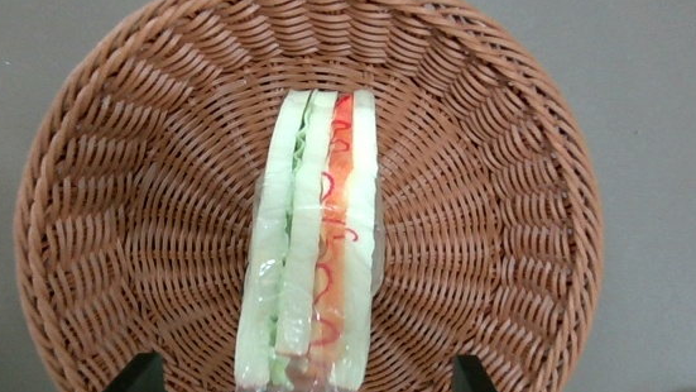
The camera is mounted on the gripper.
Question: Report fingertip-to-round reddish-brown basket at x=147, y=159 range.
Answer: 17.0 centimeters.

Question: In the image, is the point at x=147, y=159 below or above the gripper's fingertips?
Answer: Above.

